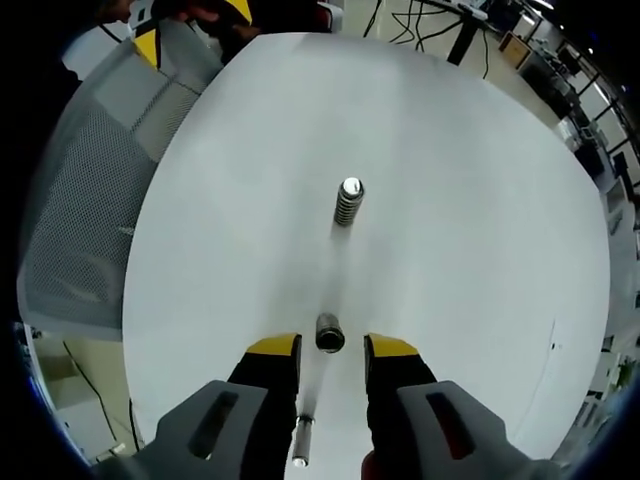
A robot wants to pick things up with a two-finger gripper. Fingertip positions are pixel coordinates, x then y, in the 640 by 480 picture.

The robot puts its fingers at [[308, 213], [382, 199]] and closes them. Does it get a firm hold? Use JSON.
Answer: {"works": true}

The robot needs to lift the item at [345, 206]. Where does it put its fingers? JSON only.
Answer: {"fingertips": [[322, 200], [371, 215]]}

